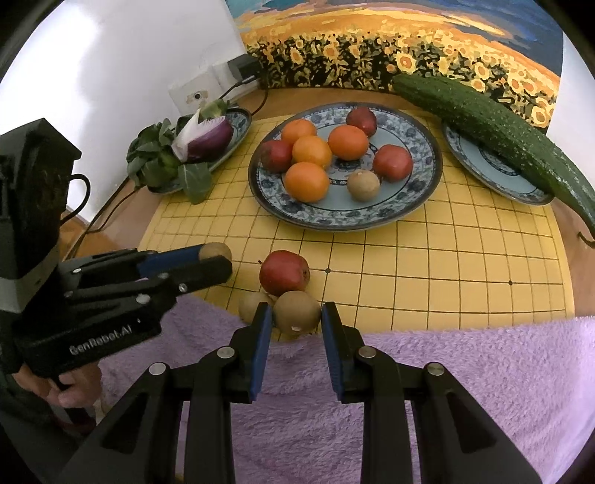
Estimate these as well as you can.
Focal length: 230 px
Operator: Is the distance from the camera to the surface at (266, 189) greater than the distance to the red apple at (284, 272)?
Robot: Yep
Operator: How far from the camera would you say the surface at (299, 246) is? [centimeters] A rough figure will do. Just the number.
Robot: 17
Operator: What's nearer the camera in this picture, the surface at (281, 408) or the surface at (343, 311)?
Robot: surface at (281, 408)
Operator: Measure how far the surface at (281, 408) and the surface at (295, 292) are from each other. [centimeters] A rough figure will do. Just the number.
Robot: 7
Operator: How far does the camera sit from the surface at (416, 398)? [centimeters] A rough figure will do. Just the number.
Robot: 6
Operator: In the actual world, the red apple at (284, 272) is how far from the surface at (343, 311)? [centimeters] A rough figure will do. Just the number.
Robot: 5
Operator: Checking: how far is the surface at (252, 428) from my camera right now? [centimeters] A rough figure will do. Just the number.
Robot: 10
